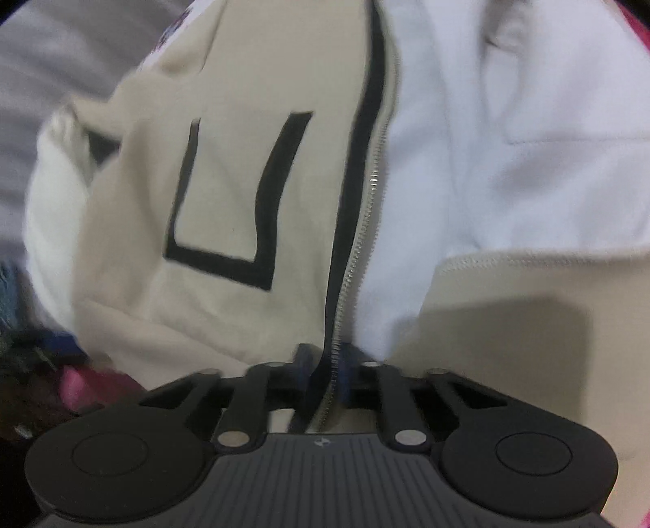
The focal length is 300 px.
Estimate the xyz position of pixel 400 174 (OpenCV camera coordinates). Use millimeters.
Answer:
(41, -56, 153)

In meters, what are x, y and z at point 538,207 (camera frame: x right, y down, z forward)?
(0.092, -0.031, 0.105)

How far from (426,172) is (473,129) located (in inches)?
1.35

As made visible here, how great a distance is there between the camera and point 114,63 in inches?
29.87

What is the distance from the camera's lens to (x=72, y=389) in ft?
1.040

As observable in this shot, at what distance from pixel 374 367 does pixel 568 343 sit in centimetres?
8.6

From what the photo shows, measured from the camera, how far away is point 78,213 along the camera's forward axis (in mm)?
230

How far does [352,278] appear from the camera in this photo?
150 mm

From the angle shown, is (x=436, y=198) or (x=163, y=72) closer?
(x=436, y=198)

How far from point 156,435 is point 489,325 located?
0.401ft

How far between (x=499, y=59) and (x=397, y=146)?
83 mm

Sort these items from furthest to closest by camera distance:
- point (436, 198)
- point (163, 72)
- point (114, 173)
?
point (163, 72)
point (114, 173)
point (436, 198)

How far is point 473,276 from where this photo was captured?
11.9 centimetres

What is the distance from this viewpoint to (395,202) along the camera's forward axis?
15.3 centimetres

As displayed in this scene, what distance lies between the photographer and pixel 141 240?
0.771 feet

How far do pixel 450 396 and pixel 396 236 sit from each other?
9.5cm

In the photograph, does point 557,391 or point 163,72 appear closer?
point 557,391

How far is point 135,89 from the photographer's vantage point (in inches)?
11.43

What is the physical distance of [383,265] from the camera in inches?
5.95

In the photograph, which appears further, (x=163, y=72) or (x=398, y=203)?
(x=163, y=72)

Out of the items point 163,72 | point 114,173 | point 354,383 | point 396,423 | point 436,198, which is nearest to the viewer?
point 396,423

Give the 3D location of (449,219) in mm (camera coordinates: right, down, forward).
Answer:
(61, -29, 137)

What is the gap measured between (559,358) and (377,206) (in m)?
0.116
